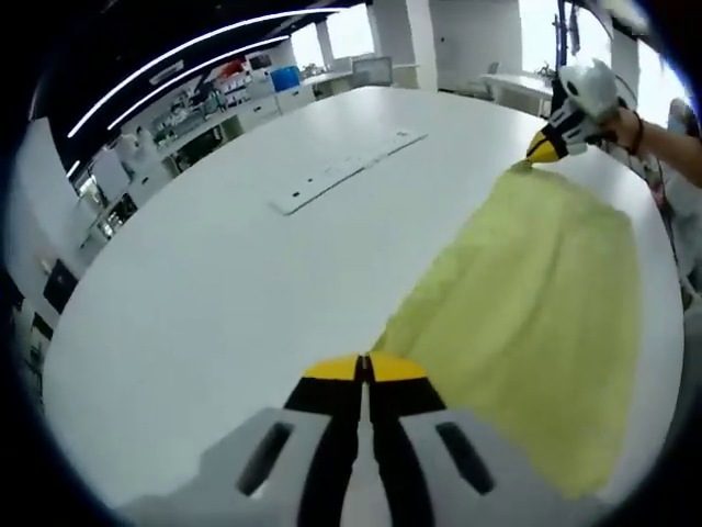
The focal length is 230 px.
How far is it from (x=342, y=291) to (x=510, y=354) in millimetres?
138

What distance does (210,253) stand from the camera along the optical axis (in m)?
0.251

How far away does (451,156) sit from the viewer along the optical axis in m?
0.310

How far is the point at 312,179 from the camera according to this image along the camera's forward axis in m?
0.316

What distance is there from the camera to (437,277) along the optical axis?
175 mm

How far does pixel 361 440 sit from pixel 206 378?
137mm

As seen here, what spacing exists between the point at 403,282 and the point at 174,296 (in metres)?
0.263

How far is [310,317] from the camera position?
6.88 inches

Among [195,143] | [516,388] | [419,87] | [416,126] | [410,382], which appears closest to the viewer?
[410,382]

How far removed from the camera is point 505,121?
0.424 metres

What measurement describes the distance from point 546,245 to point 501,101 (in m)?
2.571

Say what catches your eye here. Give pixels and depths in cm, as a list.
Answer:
- table [219, 298]: 20.0 cm
- garment [538, 298]: 14.6 cm

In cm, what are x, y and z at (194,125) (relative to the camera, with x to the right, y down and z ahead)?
(-226.1, -179.6, 213.7)

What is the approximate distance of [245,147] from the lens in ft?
1.711

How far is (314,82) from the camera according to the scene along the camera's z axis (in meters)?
1.883

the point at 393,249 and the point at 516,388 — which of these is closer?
the point at 516,388

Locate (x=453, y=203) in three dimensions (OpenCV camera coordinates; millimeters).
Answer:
(102, -60, 236)

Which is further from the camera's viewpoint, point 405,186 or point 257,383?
point 405,186
